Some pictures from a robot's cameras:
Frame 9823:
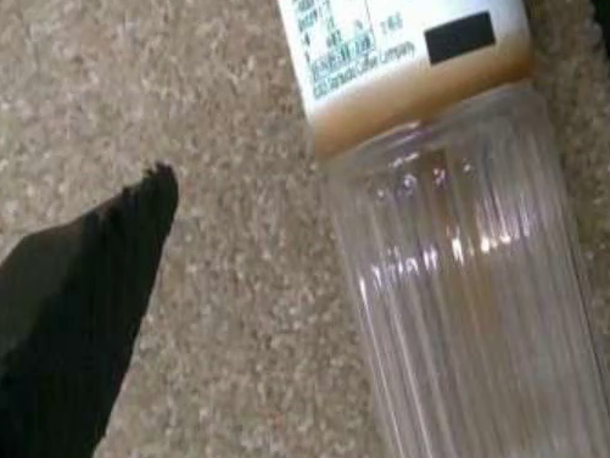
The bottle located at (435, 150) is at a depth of 117 mm.
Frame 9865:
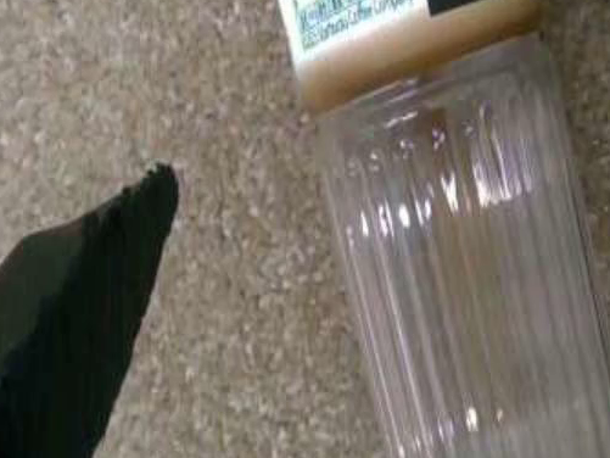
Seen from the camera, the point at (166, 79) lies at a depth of 168 mm.
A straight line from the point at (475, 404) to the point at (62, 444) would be 76 mm long.
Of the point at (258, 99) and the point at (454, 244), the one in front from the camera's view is the point at (454, 244).
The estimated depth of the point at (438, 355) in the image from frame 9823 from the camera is 126 mm.
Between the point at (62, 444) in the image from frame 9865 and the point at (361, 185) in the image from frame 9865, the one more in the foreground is the point at (62, 444) in the image from frame 9865.
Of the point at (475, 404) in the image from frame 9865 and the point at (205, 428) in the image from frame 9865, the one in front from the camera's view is the point at (475, 404) in the image from frame 9865.
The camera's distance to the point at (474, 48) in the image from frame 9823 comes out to 112 mm.
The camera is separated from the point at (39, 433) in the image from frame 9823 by 89 mm.
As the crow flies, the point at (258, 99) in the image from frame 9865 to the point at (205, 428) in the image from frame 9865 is 75 mm.
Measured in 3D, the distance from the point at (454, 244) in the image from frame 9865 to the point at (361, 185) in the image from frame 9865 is 20 mm.
